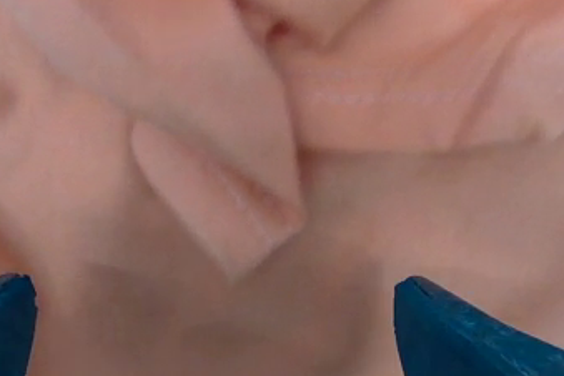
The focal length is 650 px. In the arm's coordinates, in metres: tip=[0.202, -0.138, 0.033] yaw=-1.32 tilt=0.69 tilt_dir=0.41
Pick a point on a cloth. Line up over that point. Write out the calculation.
Cloth: pixel (218, 74)
Spot straight below the gripper: (227, 265)
Error right in the image ~ 0.003 m
Error up in the image ~ 0.049 m
Image right, in the arm's axes = (cos(yaw), sin(yaw)) = (cos(-1.32), sin(-1.32)) = (0.248, -0.969)
Image up, in the arm's axes = (-sin(yaw), cos(yaw)) = (0.969, 0.248)
Move = error right * image right + error up * image up = 0.003 * (0.248, -0.969) + 0.049 * (0.969, 0.248) = (0.048, 0.009) m
New position = tip + move = (0.202, -0.138) + (0.048, 0.009) = (0.250, -0.129) m
Distance to move = sqrt(0.048**2 + 0.009**2) = 0.049 m
Lined up already (within 0.02 m)? 0.049 >= 0.02, so no
